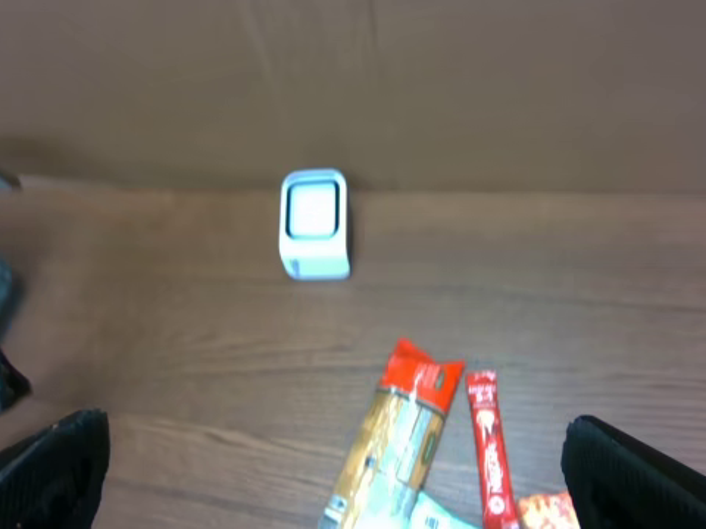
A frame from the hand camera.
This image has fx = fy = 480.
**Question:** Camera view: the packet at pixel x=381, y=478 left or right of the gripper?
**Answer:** Right

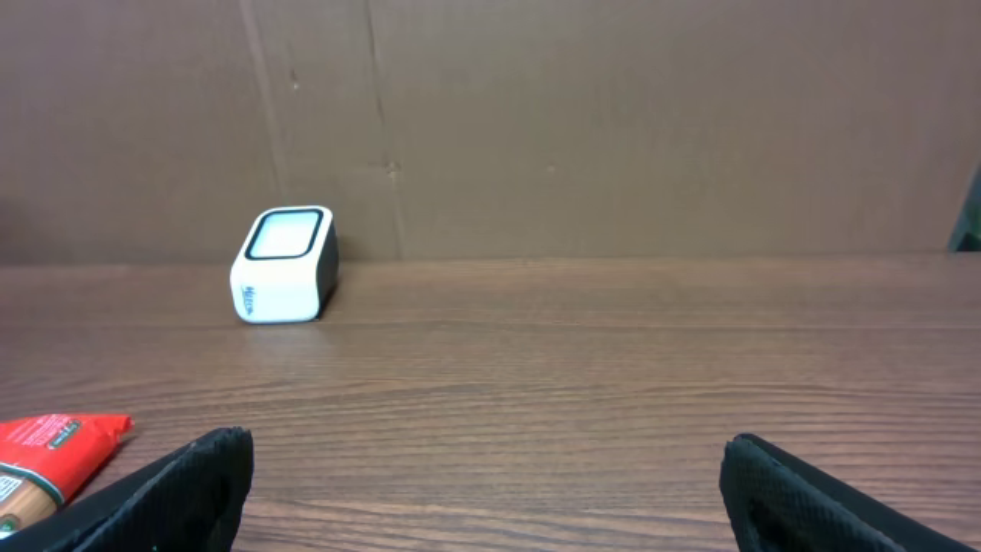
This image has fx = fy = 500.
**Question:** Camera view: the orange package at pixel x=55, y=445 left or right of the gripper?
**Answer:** Left

